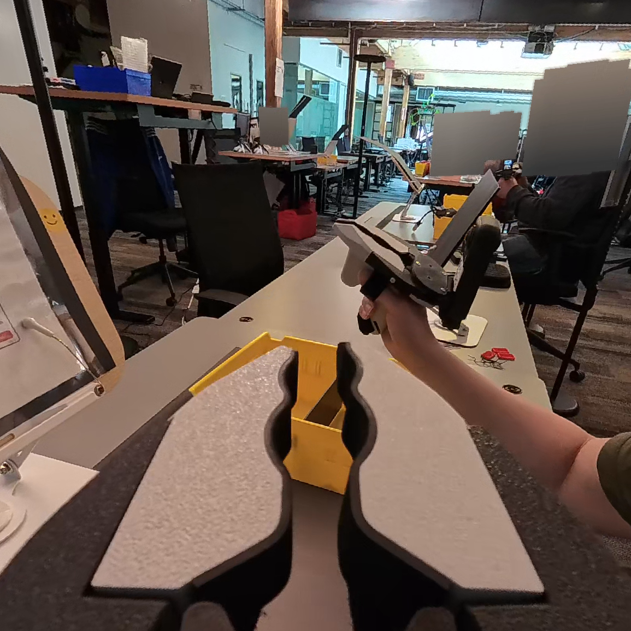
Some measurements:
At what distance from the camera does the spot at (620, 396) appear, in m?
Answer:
2.209 m
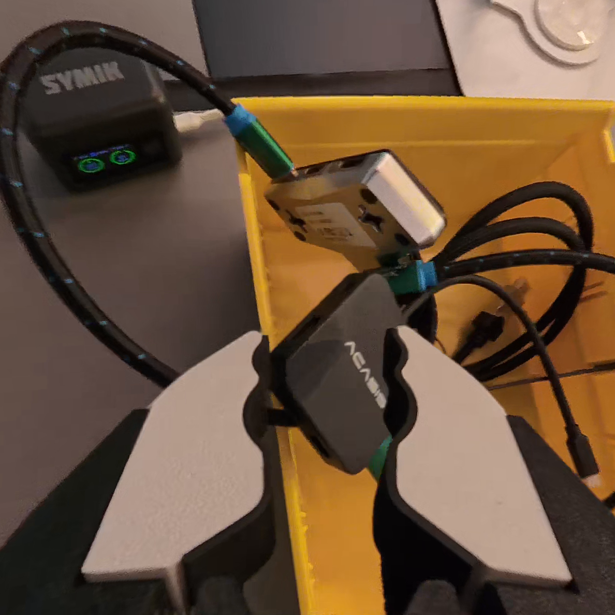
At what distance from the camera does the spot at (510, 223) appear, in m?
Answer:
0.214 m
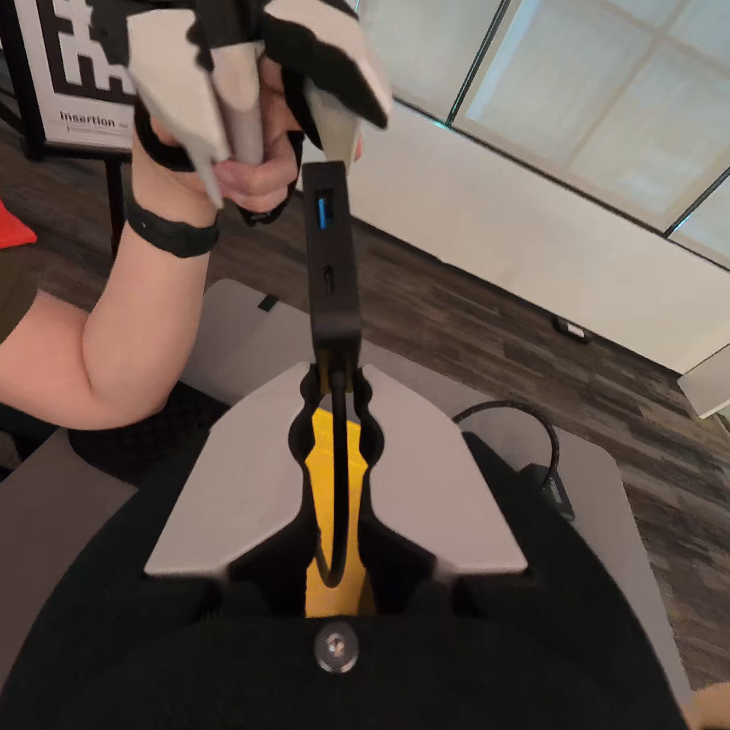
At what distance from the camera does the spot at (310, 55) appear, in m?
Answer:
0.156 m
